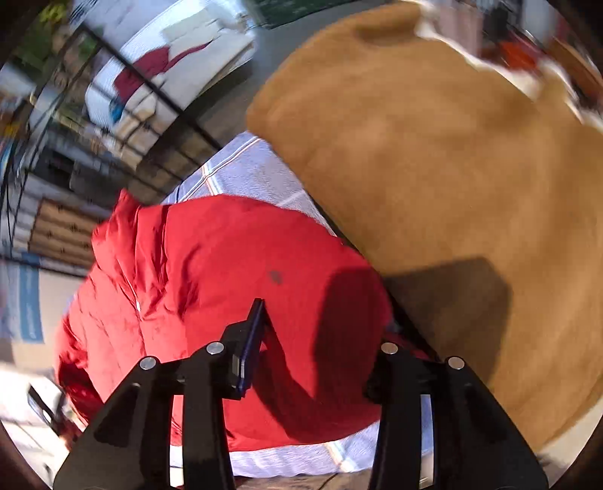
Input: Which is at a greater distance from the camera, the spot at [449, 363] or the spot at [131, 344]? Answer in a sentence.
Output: Comparing the spot at [131, 344] and the spot at [449, 363], the more distant object is the spot at [131, 344].
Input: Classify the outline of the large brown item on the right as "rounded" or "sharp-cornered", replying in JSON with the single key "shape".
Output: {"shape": "rounded"}
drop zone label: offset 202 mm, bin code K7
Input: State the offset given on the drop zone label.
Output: 202 mm
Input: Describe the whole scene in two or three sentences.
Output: A black gripper reaches over a puffy red garment lying on a pale plaid cloth. A large tan piece of fabric fills the right side, and dark metal bars cross the upper left. Beyond the bars is a white surface with some cloth on it.
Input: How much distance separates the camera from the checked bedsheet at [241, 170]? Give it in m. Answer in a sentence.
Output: The image puts the checked bedsheet at [241, 170] at a depth of 0.40 m.
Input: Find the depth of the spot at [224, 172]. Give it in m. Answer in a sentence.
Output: In camera coordinates, the spot at [224, 172] has a depth of 0.42 m.
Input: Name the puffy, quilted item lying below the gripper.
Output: A padded jacket
